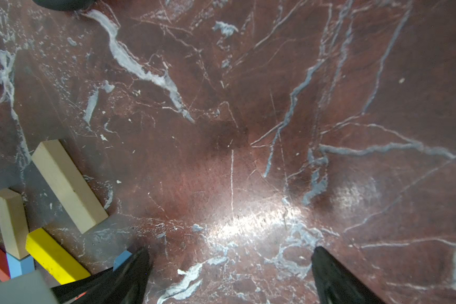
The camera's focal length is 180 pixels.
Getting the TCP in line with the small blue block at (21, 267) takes 29.4 cm left and 15.5 cm down.
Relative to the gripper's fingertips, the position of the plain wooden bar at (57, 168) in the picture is higher.
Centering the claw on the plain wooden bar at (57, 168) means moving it 16.7 cm left and 0.0 cm up.
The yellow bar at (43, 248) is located 26.5 cm from the end effector's fingertips.
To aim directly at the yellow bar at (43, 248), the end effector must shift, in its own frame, down.
